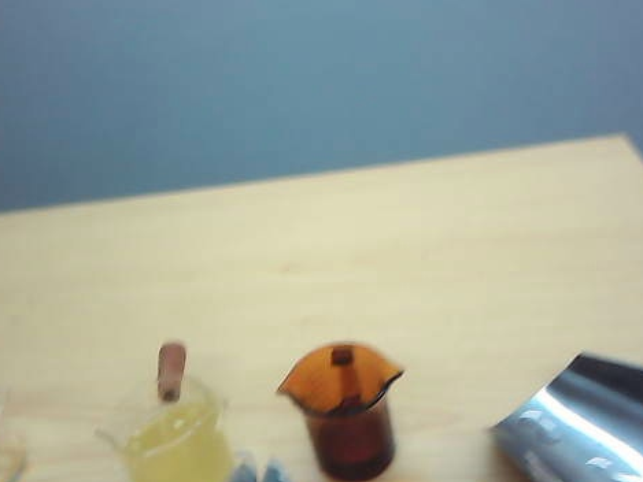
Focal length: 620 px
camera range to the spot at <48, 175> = 83.1 in
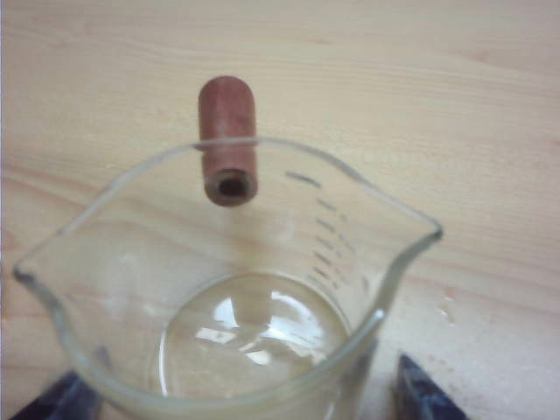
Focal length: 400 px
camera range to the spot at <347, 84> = 8.4 in
